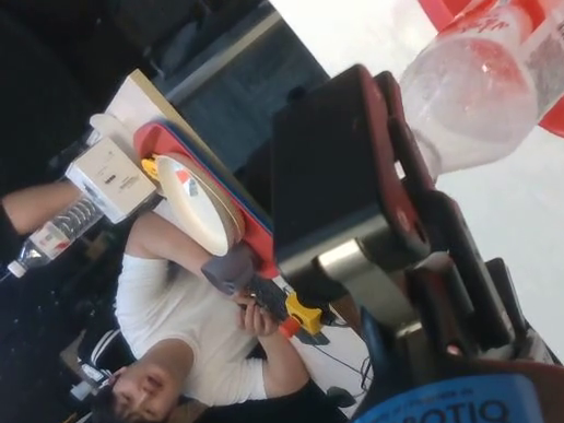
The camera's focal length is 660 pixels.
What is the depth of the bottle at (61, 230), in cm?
135.1
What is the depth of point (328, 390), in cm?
189.4
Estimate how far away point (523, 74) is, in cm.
29.7
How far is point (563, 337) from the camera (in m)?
0.755
